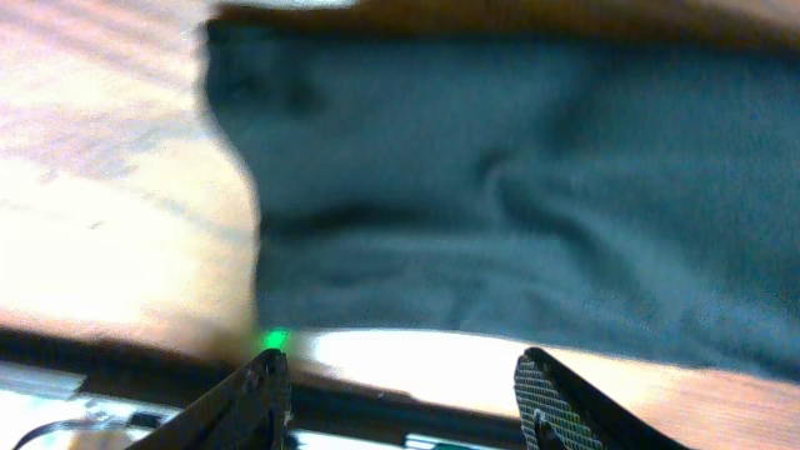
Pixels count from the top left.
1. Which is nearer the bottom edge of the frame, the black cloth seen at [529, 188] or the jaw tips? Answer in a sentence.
The jaw tips are nearer the bottom of the frame than the black cloth seen at [529, 188].
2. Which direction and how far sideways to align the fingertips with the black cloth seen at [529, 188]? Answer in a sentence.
The lateral offset of the black cloth from the gripper fingertips is 1.6 in to the right.
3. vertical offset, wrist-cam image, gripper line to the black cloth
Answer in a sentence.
The gripper's vertical error to the black cloth, expressed in its own frame, is 1.1 in up.
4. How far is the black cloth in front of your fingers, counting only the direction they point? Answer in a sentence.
Along where the gripper points, the separation between its tips and the black cloth is 1.9 in.
